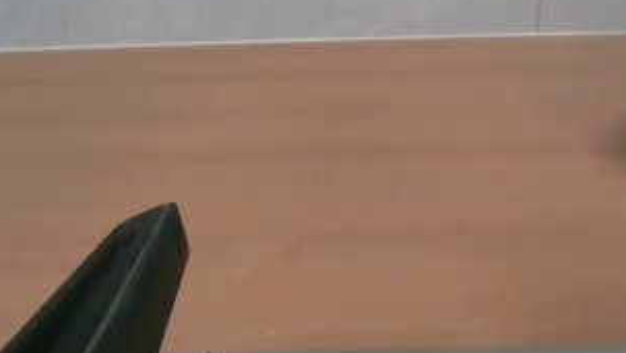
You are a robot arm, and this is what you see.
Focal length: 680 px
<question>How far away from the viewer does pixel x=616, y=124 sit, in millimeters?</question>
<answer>That's 676 mm.</answer>
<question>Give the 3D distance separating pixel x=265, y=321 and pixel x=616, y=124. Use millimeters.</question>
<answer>approx 435 mm</answer>
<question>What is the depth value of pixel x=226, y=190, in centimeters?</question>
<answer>Around 61.3 cm.</answer>
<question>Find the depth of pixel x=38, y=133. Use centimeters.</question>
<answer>76.1 cm.</answer>
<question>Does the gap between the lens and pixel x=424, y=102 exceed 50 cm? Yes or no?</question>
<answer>Yes.</answer>
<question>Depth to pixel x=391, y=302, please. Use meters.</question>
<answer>Roughly 0.460 m from the viewpoint.</answer>
